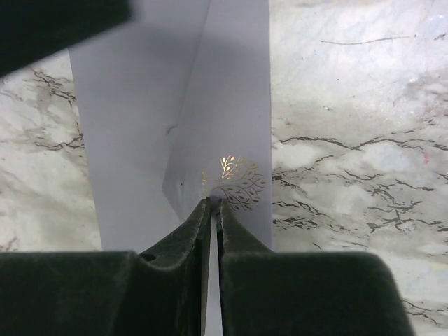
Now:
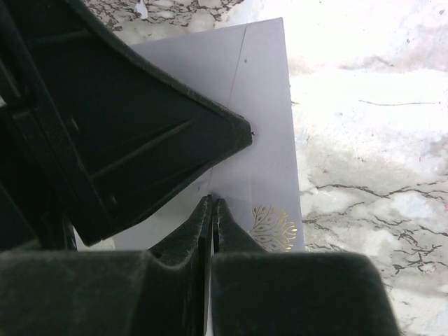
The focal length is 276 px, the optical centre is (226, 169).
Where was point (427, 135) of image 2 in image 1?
[401, 75]
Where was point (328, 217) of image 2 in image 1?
[295, 173]
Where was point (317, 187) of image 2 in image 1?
[281, 141]
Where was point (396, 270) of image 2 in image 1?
[371, 229]
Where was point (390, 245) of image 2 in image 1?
[363, 202]
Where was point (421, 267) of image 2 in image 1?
[399, 226]
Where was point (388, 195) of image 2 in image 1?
[359, 147]
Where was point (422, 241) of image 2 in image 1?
[399, 197]
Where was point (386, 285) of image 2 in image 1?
[362, 246]
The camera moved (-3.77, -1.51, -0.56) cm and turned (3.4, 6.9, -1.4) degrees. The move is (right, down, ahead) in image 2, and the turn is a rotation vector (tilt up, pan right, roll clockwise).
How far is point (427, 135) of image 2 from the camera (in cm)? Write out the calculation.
Same point in image 1: (401, 75)
Lens distortion: small
With the camera's turn undone = (401, 75) rotated by (-3.4, -6.9, 1.4) degrees = (357, 102)
Disparity in x = 357 − 427 = -70 px
Pixels from centre = 357 − 226 = 131 px
Depth = (focal length × move right − pixels from centre × move ahead) / disparity = (276 × (-3.77) − 131 × (-0.56)) / (-70) = (-1040.52 − (-73.36)) / (-70) = -967.16 / (-70) = 13.8 cm
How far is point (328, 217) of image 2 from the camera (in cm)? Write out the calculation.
Same point in image 1: (295, 173)
Lens distortion: small
With the camera's turn undone = (295, 173) rotated by (-3.4, -6.9, 1.4) degrees = (260, 190)
Disparity in x = 260 − 328 = -68 px
Pixels from centre = 260 − 226 = 34 px
Depth = (focal length × move right − pixels from centre × move ahead) / disparity = (276 × (-3.77) − 34 × (-0.56)) / (-68) = (-1040.52 − (-19.04)) / (-68) = -1021.48 / (-68) = 15.0 cm
